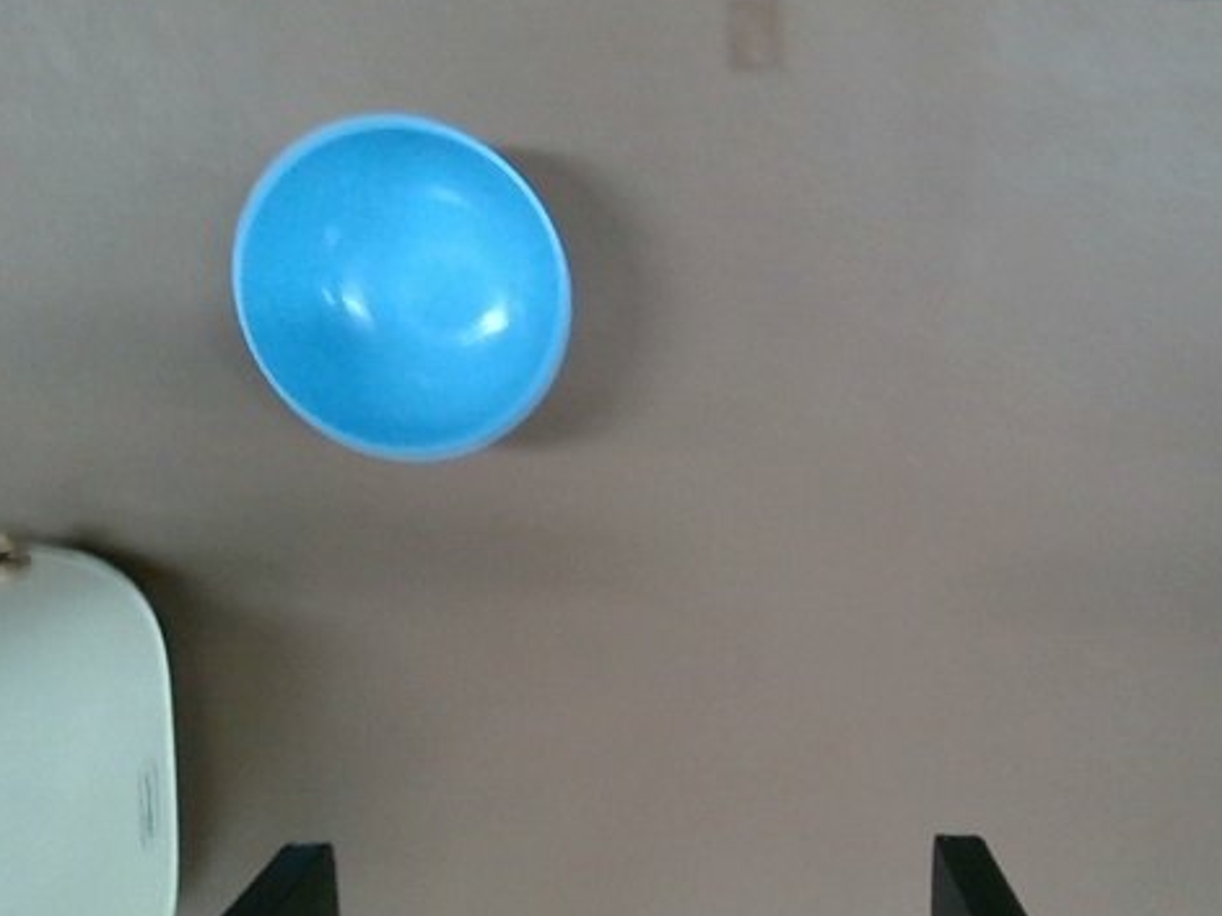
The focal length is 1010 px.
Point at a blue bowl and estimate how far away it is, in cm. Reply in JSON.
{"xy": [403, 297], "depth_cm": 44.3}
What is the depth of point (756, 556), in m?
0.49
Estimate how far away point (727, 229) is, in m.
0.45
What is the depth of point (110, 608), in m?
0.46
